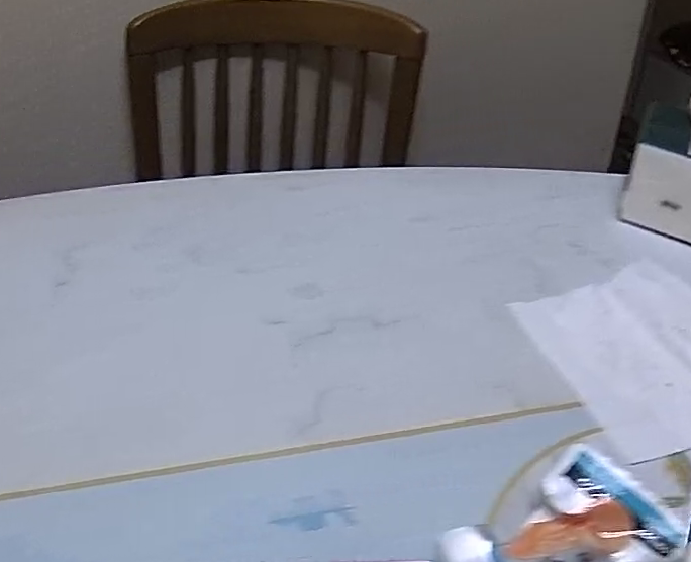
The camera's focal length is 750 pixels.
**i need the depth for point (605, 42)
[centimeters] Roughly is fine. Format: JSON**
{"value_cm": 137}

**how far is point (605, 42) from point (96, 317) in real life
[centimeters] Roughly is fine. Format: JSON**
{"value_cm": 124}

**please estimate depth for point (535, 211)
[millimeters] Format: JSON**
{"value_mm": 605}

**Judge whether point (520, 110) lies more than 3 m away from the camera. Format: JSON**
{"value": false}

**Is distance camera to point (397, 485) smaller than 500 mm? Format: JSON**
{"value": true}

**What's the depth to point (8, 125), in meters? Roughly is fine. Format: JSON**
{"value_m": 1.12}

